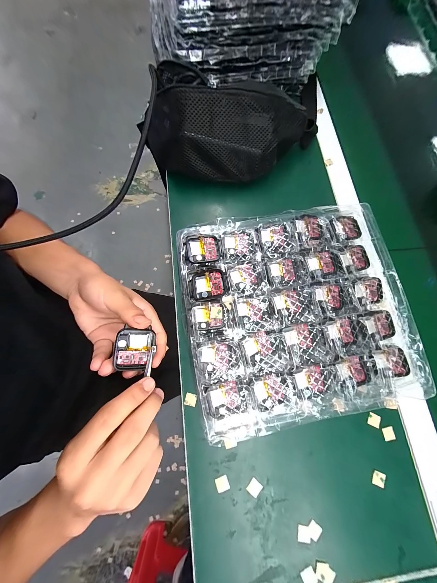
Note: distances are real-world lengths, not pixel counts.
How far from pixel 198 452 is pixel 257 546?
12.0 centimetres

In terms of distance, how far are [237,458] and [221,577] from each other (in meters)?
0.12

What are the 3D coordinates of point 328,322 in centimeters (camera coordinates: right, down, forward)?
(13.9, 3.9, 25.4)

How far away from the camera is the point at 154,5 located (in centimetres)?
40.0

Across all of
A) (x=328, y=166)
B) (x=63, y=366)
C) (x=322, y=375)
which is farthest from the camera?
(x=328, y=166)

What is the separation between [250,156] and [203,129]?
79 mm

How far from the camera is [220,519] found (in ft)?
0.81

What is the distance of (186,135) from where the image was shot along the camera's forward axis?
0.960 feet

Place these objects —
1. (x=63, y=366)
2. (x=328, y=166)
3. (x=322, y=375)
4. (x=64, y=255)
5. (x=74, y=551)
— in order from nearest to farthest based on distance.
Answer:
(x=322, y=375) → (x=64, y=255) → (x=63, y=366) → (x=328, y=166) → (x=74, y=551)

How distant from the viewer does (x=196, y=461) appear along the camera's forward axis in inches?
10.26

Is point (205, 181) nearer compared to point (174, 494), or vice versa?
point (205, 181)

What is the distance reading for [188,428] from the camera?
27.1cm

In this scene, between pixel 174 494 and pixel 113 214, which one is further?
pixel 113 214

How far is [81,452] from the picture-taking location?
0.508ft

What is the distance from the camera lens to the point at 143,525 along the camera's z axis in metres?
0.81

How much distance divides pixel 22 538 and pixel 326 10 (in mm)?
773

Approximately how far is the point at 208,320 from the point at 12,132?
1823mm

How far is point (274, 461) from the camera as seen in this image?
26.2 centimetres

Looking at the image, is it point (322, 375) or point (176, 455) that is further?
point (176, 455)

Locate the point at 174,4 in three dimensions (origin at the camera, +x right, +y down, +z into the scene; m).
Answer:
(-0.064, -0.413, 0.290)

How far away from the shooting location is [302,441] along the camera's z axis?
0.27m

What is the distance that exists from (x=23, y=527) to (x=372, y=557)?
38.5 cm

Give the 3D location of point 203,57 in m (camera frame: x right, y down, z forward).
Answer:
(-0.026, -0.395, 0.340)
